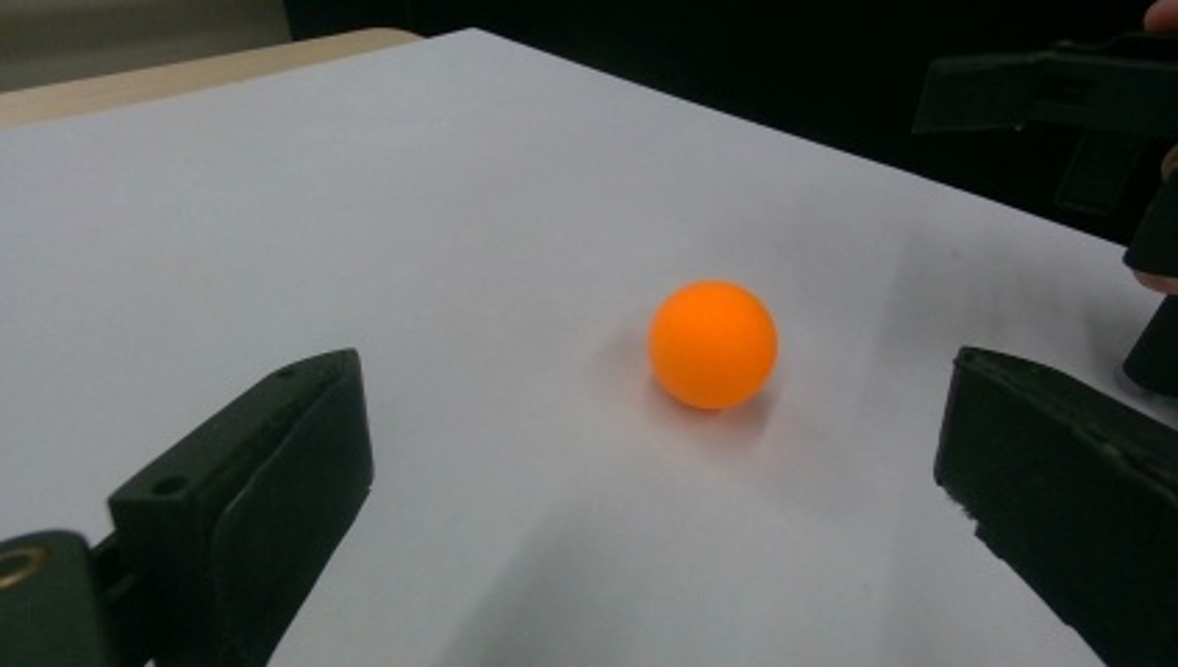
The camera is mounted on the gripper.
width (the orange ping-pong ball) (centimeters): 3.8
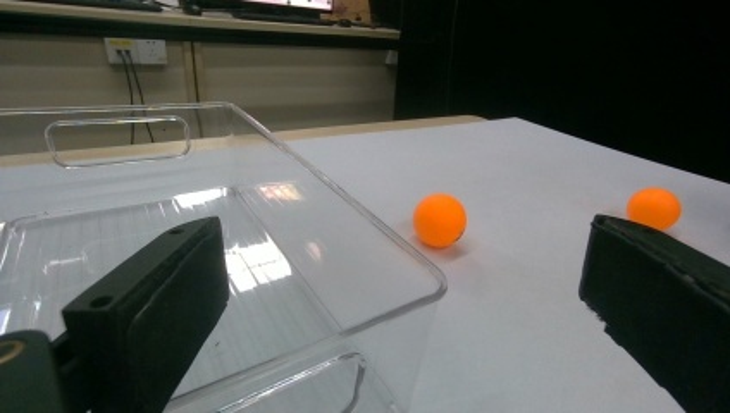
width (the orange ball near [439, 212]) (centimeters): 3.7
